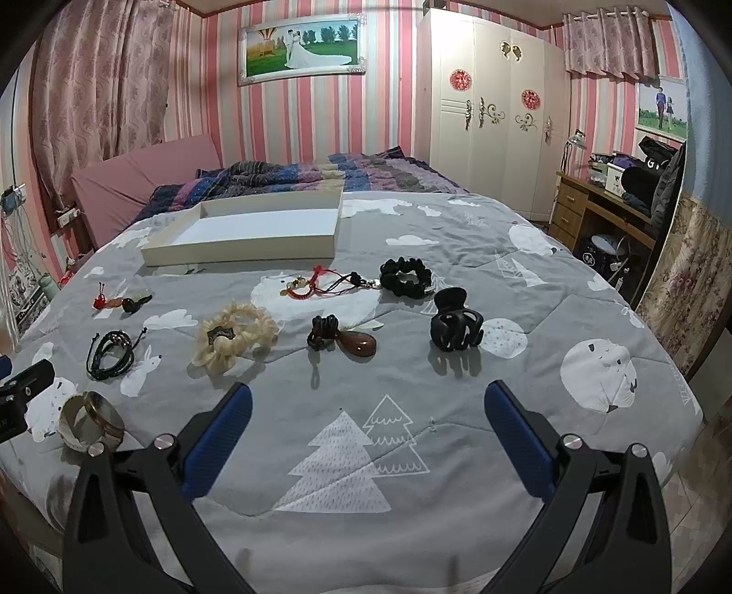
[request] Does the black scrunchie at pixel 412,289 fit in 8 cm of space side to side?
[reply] Yes
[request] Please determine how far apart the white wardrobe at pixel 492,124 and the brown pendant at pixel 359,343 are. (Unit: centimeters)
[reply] Approximately 277.2 cm
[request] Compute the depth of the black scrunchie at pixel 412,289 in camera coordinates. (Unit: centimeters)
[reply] Approximately 30.1 cm
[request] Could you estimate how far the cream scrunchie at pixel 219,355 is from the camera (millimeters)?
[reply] Approximately 217 mm
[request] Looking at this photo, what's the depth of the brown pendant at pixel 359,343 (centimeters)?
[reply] Approximately 24.1 cm
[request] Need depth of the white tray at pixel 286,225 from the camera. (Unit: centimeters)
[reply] Approximately 47.9 cm
